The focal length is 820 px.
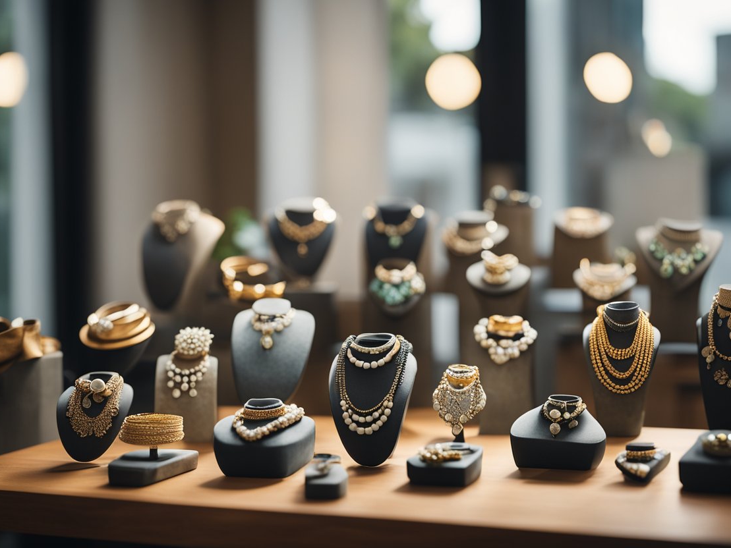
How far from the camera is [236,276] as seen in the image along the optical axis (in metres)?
2.90

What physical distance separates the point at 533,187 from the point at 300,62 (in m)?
1.44

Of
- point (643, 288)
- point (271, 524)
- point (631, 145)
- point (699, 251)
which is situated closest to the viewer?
point (271, 524)

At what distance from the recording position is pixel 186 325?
2.91 meters

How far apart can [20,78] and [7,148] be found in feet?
1.08

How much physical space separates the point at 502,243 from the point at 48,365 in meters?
1.65

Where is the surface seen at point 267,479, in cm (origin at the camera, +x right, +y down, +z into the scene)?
(-24, 51, 204)

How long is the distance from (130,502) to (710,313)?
5.18 feet

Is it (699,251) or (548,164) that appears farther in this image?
(548,164)

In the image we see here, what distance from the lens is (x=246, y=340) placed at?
2.47 m

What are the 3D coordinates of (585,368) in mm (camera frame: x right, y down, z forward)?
(707, 304, 2644)

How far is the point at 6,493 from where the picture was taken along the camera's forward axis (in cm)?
204

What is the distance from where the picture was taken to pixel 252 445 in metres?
2.02

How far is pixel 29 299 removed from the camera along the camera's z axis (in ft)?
12.6

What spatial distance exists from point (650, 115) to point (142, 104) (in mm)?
2525

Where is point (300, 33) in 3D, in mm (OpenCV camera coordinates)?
(-350, -1301, 4451)

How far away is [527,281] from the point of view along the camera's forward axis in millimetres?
2540

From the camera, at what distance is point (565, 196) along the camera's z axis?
4.11 metres

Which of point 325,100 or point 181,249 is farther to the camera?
point 325,100

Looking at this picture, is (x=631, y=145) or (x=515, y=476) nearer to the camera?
(x=515, y=476)

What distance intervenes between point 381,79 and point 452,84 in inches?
18.7

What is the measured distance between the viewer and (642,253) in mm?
2663

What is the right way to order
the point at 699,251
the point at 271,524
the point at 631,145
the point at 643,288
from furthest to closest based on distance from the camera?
1. the point at 631,145
2. the point at 643,288
3. the point at 699,251
4. the point at 271,524
